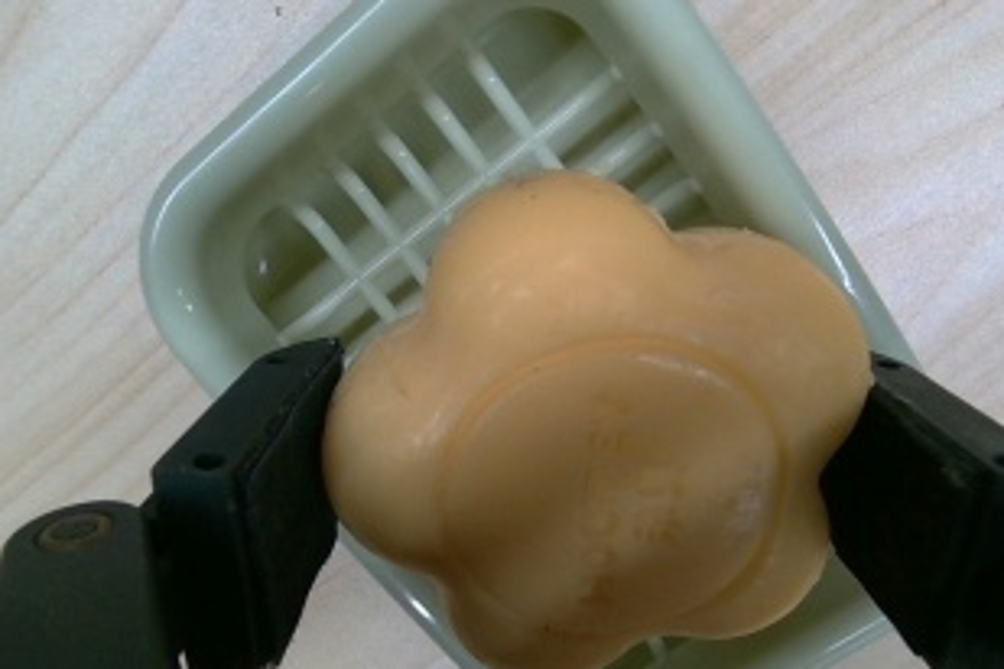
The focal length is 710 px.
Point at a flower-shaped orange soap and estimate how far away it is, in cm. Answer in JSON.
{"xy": [589, 423], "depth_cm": 7.4}
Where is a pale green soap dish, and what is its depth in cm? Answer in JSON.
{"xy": [443, 95], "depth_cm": 11.1}
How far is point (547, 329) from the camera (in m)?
0.072
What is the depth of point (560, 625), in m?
0.080
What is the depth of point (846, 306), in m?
0.081
